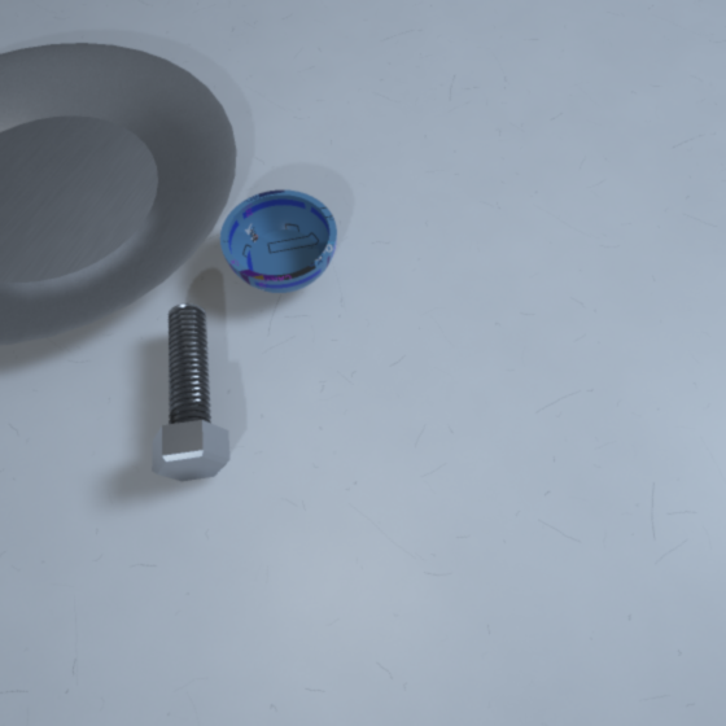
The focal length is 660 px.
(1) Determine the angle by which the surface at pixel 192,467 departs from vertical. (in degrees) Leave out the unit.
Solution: 0
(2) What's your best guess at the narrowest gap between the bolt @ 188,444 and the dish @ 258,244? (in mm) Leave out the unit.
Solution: 21
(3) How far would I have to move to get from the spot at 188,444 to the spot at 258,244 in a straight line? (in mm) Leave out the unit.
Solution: 110
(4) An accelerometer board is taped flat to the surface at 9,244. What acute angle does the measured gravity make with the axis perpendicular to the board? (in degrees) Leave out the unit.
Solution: 0
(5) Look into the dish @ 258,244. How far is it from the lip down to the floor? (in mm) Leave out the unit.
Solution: 17
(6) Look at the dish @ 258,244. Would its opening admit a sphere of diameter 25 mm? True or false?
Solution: True
